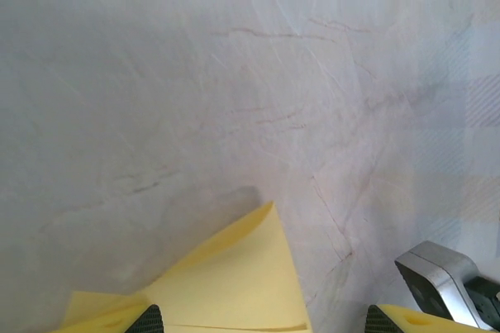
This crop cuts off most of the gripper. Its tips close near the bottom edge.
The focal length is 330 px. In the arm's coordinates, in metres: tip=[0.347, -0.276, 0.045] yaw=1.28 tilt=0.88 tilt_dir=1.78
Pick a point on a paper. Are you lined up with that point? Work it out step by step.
Paper: pixel (240, 297)
Where the gripper would land if lowered straight down: (207, 299)
Error right in the picture ≈ 0.015 m
Error up in the picture ≈ -0.004 m
Picture right, in the arm's axes = (cos(yaw), sin(yaw)) = (cos(1.28), sin(1.28)) = (0.287, 0.958)
Picture up, in the arm's axes = (-sin(yaw), cos(yaw)) = (-0.958, 0.287)
Move = error right × picture right + error up × picture up = 0.015 × (0.287, 0.958) + (-0.004) × (-0.958, 0.287) = (0.008, 0.013) m
New position = tip + move = (0.347, -0.276) + (0.008, 0.013) = (0.355, -0.263) m
Length of the move = √(0.008² + 0.013²) = 0.015 m
Lined up (within 0.02 m)? 0.015 < 0.02, so yes
